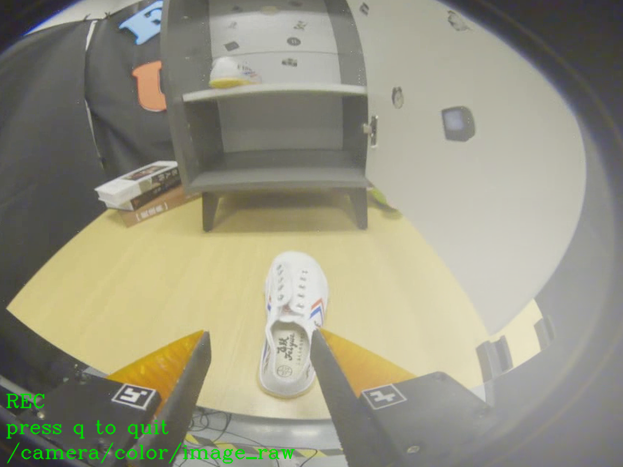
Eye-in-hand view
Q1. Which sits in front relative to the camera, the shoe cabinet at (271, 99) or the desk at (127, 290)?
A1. The desk.

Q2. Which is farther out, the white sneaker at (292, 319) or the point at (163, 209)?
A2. The point at (163, 209).

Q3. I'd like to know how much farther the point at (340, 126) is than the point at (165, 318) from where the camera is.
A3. 34.3 centimeters.

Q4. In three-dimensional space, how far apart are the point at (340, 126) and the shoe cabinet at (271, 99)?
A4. 21.0 centimeters.

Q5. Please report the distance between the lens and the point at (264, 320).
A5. 28.9 centimeters.

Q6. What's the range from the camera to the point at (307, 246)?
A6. 44.9 centimeters.

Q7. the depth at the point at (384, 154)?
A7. 34.3 centimeters.

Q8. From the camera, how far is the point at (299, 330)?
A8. 23.3 centimeters.

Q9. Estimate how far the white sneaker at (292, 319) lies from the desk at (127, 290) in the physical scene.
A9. 29.1 centimeters.

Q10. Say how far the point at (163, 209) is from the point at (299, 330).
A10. 54.6 centimeters.

